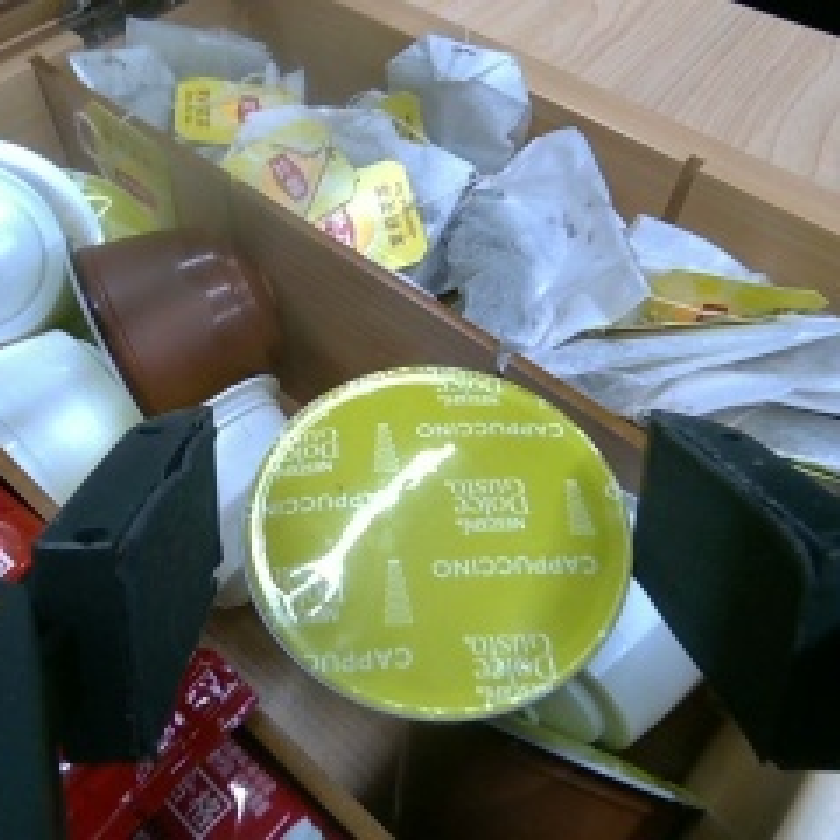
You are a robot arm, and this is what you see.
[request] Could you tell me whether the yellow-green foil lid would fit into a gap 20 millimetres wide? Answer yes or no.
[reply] No.
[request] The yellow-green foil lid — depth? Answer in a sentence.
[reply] I'd say 91 millimetres.
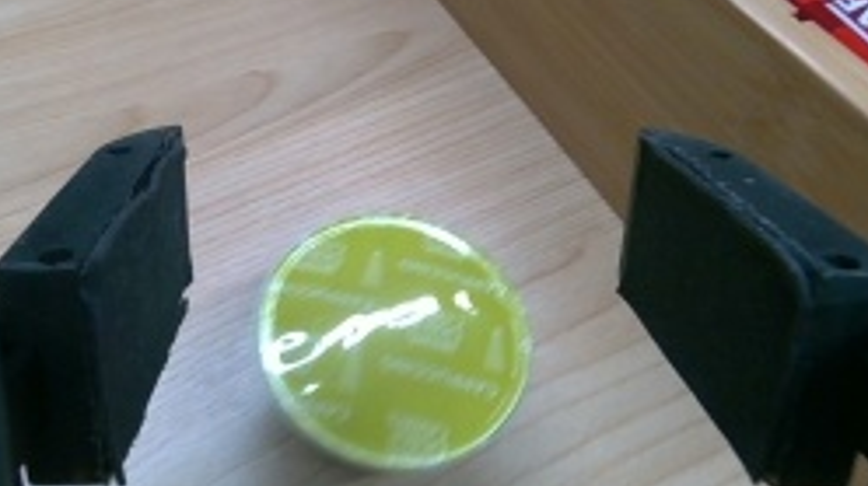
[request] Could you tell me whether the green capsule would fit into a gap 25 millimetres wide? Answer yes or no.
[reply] No.
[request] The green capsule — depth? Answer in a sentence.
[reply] I'd say 143 millimetres.
